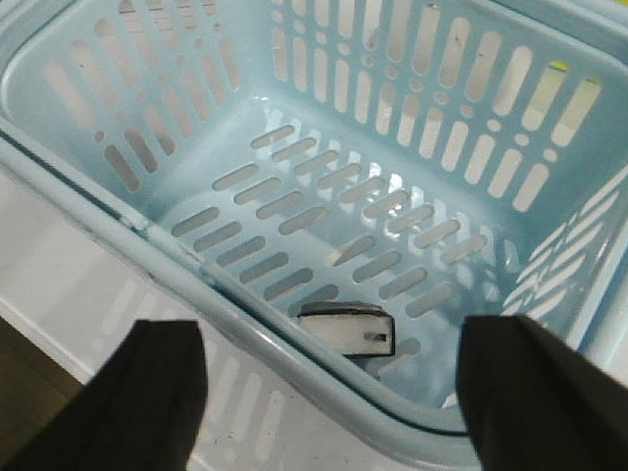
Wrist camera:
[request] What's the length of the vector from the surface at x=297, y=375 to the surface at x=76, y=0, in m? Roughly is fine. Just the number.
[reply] 0.23
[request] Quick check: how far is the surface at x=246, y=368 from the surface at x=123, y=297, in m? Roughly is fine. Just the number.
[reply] 0.10
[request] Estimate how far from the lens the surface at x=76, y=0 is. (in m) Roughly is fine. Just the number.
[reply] 0.30
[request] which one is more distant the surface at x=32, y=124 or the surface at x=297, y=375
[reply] surface at x=32, y=124
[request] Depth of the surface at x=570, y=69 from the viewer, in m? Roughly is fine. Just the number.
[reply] 0.29
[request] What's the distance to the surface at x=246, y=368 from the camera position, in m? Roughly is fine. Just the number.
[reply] 0.39
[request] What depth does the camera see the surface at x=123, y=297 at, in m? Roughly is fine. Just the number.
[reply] 0.42
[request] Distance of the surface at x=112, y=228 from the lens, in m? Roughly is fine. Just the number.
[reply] 0.23
